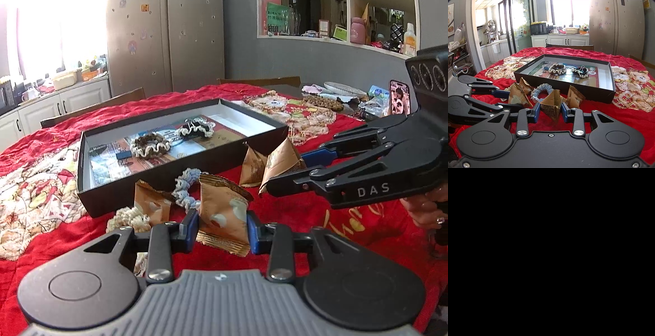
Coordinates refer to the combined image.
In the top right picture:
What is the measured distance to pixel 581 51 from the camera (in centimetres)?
61.2

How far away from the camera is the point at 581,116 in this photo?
80 mm

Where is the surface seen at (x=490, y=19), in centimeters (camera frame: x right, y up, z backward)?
(-247.4, 254.3, -276.7)

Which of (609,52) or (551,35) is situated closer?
(609,52)

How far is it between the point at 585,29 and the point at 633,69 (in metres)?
1.649

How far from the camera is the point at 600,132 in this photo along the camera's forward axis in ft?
0.167

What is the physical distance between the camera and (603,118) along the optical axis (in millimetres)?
74

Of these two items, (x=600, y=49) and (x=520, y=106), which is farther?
(x=600, y=49)

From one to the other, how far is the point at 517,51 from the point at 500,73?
5.912 ft

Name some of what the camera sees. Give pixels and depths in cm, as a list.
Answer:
- blue-white scrunchie (541, 90): 26.8 cm
- brown scrunchie (558, 69): 37.3 cm
- black scrunchie (581, 72): 32.1 cm
- black shallow box (585, 91): 22.8 cm

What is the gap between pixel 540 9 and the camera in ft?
6.559

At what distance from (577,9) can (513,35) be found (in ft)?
5.142

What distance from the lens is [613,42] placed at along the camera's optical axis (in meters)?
1.103

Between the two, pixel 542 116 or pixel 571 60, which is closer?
pixel 542 116

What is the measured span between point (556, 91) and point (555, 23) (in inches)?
98.81

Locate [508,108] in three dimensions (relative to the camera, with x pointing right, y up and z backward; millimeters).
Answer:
(-75, -49, -155)

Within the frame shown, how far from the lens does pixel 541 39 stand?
203.5 cm

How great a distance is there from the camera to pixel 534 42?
216.7 centimetres
